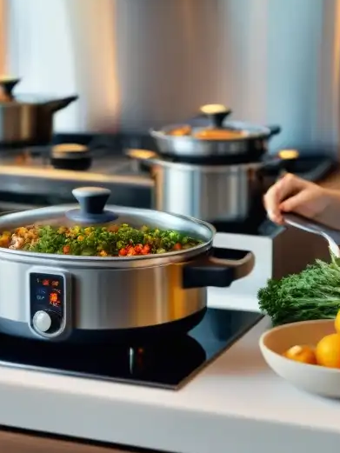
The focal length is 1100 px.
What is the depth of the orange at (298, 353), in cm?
149.7
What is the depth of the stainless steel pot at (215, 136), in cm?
326.0
